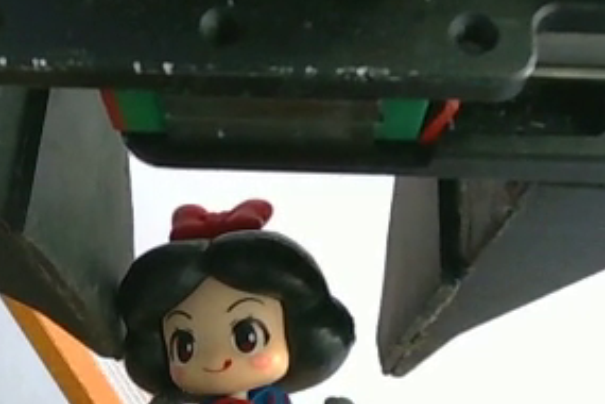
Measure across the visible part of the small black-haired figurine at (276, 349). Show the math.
Real size ≈ 3.3 cm
Edge pixels: (168, 395), (350, 319)
Size in pixels = sqrt((350 - 168)^2 + (395 - 319)^2) = 197 px
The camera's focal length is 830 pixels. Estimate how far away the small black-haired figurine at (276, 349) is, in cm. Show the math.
Distance = focal length * real size / size in pixels = 830 * 3.3 / 197 = 13.9 cm
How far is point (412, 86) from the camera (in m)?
0.069
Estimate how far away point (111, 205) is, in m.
0.135
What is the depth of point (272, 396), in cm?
13.6
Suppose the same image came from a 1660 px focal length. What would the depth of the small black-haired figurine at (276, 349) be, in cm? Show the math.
Distance = focal length * real size / size in pixels = 1660 * 3.3 / 197 = 27.8 cm
